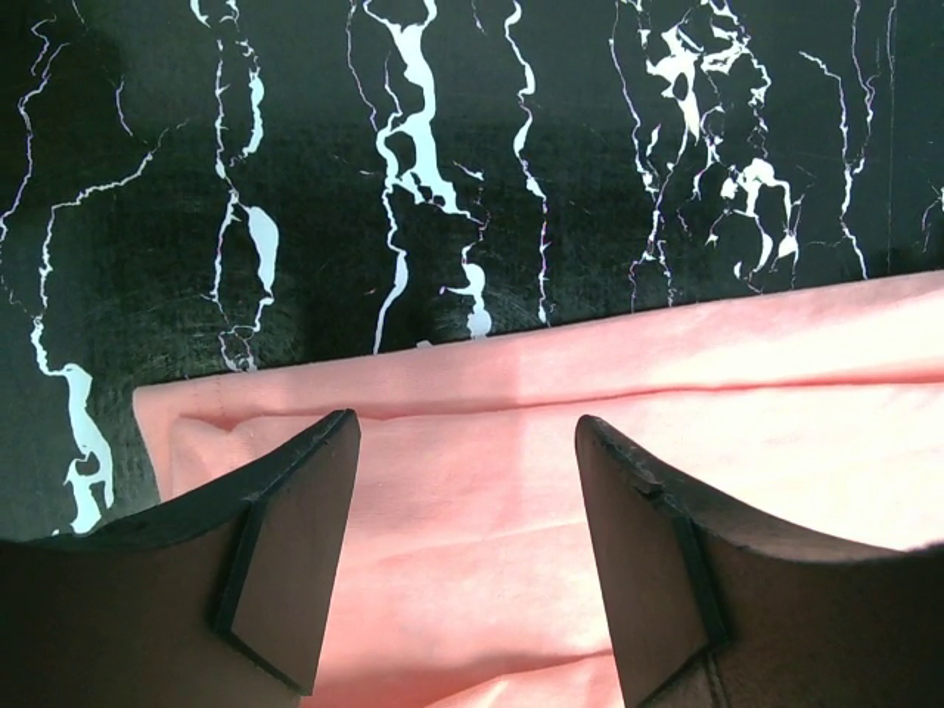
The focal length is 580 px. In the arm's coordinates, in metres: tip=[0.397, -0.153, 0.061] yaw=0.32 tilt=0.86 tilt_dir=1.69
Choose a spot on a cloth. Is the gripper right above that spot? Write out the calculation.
Cloth: at (798, 401)
Going straight down, the gripper lands at: (436, 412)
Error right in the image ≈ 0.144 m
Error up in the image ≈ 0.002 m
Image right, in the arm's axes = (cos(yaw), sin(yaw)) = (cos(0.32), sin(0.32)) = (0.949, 0.315)
Image up, in the arm's axes = (-sin(yaw), cos(yaw)) = (-0.315, 0.949)
Move = error right · image right + error up · image up = 0.144 · (0.949, 0.315) + 0.002 · (-0.315, 0.949) = (0.136, 0.047) m
New position = tip + move = (0.397, -0.153) + (0.136, 0.047) = (0.533, -0.106) m
Distance to move = √(0.136² + 0.047²) = 0.144 m
Lined up (within 0.02 m)? 0.144 ≥ 0.02, so no
